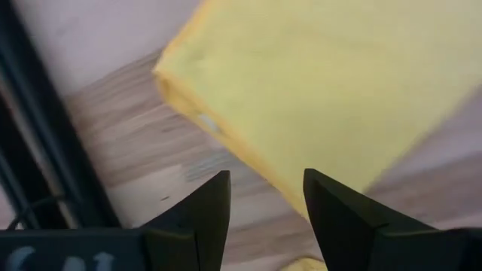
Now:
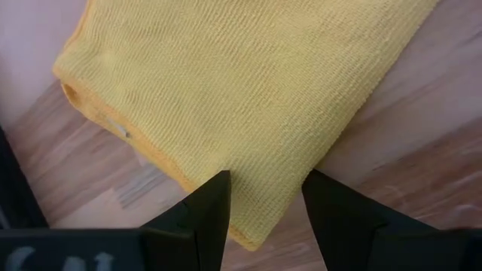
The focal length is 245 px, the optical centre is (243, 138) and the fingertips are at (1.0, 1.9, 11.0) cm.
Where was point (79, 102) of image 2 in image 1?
[171, 95]
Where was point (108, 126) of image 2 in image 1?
[197, 119]
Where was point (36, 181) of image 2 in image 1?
[96, 147]
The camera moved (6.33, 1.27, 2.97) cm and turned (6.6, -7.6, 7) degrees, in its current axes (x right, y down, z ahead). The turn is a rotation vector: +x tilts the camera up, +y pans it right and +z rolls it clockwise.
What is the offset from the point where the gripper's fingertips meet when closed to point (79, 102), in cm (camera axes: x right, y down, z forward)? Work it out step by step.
Same point in image 1: (171, 95)
Lens distortion: small
Corrected for the turn = (171, 95) rotated by (-6.6, 7.6, -7) degrees = (203, 131)
Disparity in x = 203 − 79 = 124 px
Pixels from centre = 203 − 243 = -40 px
Depth = (focal length × move right − pixels from centre × move ahead) ÷ disparity = (245 × 6.33 − (-40) × 2.97) ÷ 124 = (1550.85 − (-118.8)) ÷ 124 = 1669.65 ÷ 124 = 13.5 cm
Right of the camera ≈ -9.2 cm
Down from the camera ≈ -2.0 cm
Offset = (right, down, depth) − fingertips = (-9.2, -2.0, 13.5) − (1.0, 1.9, 11.0) = (-10.2, -3.9, 2.5) cm
Between the fingers? no
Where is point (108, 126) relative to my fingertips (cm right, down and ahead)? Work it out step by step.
Same point in image 1: (197, 119)
Lens distortion: small
Corrected for the turn = (197, 119) rotated by (-6.6, 7.6, -7) degrees = (230, 151)
Disparity in x = 230 − 108 = 122 px
Pixels from centre = 230 − 243 = -13 px
Depth = (focal length × move right − pixels from centre × move ahead) ÷ disparity = (245 × 6.33 − (-13) × 2.97) ÷ 122 = (1550.85 − (-38.61)) ÷ 122 = 1589.46 ÷ 122 = 13.0 cm
Right of the camera = (x − centre x) × depth ÷ focal length = (108 − 243) × 13.0 ÷ 245 = -7.2 cm
Down from the camera = (y − centre y) × depth ÷ focal length = (126 − 138) × 13.0 ÷ 245 = -0.6 cm
Offset = (right, down, depth) − fingertips = (-7.2, -0.6, 13.0) − (1.0, 1.9, 11.0) = (-8.2, -2.5, 2.0) cm
Between the fingers? no
